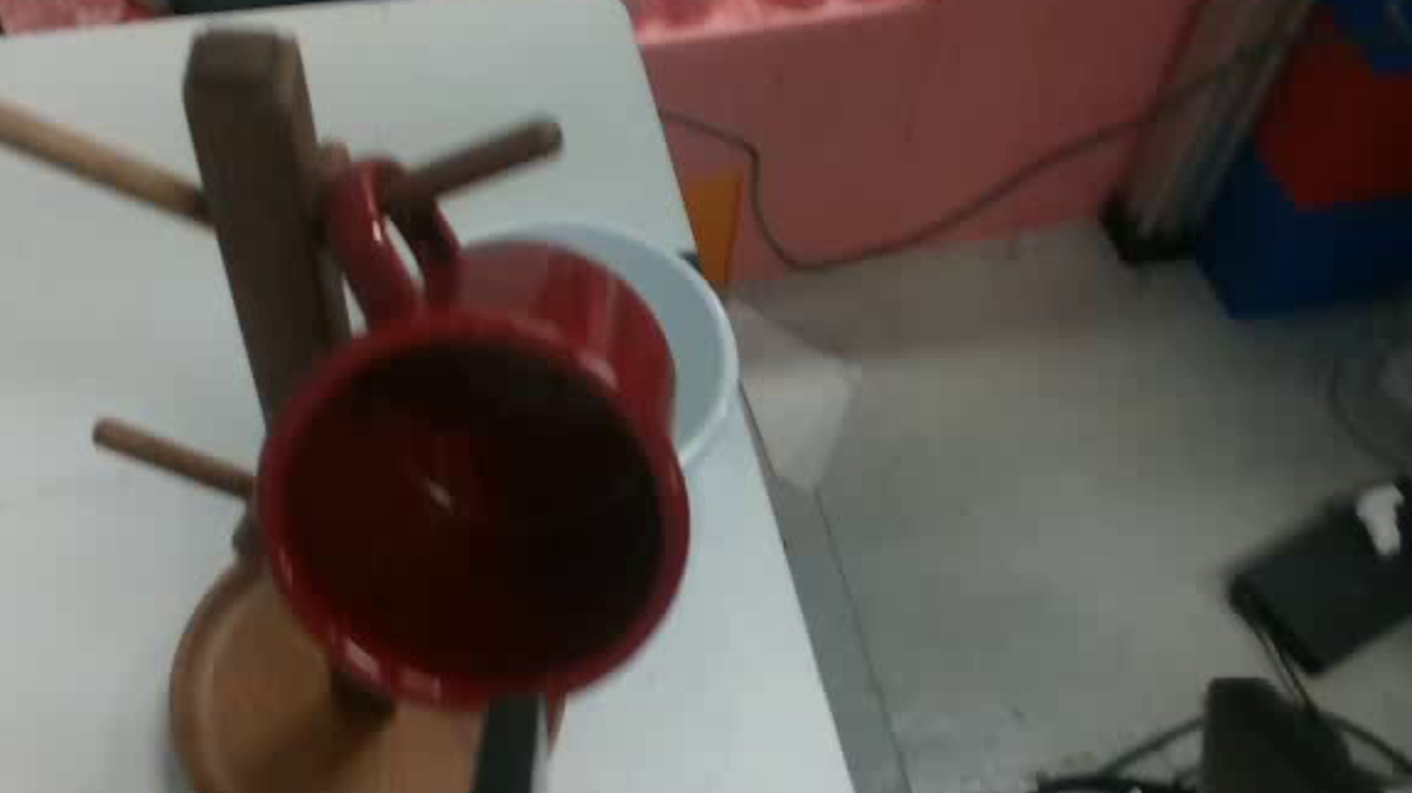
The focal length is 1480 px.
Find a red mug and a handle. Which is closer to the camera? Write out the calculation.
Red mug: pixel (470, 487), depth ≈ 43.0 cm
Handle: pixel (376, 276), depth ≈ 32.9 cm
Comparison: 32.9 < 43.0
Closer: handle
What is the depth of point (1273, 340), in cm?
140.6
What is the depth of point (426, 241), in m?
0.365
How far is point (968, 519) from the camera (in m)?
1.283
